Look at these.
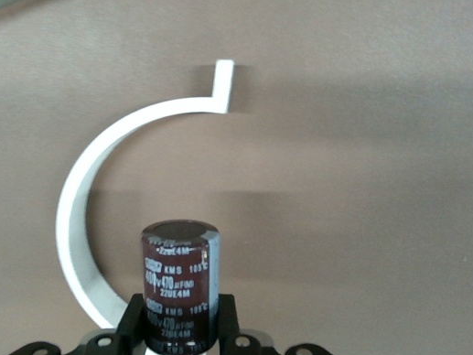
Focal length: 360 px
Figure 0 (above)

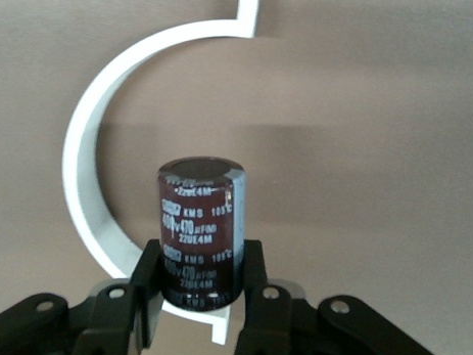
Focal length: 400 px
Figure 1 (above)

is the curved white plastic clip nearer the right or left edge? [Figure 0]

left

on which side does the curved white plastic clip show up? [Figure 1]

left

